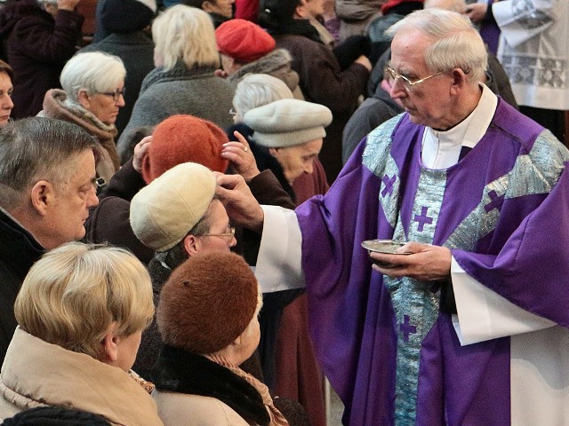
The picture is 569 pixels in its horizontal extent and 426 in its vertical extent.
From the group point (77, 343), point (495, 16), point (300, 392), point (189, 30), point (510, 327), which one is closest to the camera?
point (77, 343)

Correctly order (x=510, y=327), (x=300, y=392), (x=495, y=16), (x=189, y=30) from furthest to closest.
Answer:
1. (x=495, y=16)
2. (x=189, y=30)
3. (x=300, y=392)
4. (x=510, y=327)

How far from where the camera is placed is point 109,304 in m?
3.94

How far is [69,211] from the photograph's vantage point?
4.80 metres

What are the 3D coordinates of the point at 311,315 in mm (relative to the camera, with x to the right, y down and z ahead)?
(99, 375, 6192)

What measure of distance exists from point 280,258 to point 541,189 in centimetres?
104

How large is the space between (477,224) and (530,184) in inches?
9.3

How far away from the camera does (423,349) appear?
584 centimetres

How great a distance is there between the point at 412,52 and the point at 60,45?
5.49 m

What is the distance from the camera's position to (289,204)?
658 cm

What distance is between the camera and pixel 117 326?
157 inches

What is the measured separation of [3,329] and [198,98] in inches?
181

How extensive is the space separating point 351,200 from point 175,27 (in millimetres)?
3217

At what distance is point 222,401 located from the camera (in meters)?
4.30

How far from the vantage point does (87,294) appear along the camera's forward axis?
3891mm

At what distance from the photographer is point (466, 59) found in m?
5.58

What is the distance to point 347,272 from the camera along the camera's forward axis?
6.17 meters

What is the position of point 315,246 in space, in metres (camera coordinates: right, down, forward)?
(0.11, 0.12, 6.10)

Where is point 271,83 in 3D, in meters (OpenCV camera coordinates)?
(-0.06, -0.61, 8.02)

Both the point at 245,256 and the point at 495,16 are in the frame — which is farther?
the point at 495,16

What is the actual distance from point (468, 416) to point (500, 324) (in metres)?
0.35

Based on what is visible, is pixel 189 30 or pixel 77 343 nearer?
pixel 77 343
